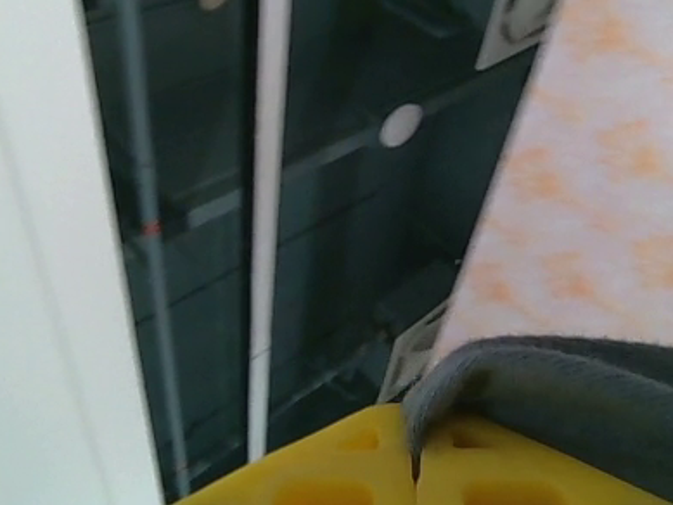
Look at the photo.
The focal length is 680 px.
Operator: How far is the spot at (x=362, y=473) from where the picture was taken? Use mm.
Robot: 75
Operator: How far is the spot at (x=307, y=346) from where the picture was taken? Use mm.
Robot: 4249
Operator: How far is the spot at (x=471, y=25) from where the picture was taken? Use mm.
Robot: 2581
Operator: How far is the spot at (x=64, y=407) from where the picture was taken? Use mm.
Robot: 2104
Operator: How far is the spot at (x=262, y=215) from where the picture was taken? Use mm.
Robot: 2146
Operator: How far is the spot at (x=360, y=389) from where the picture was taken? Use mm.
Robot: 4482
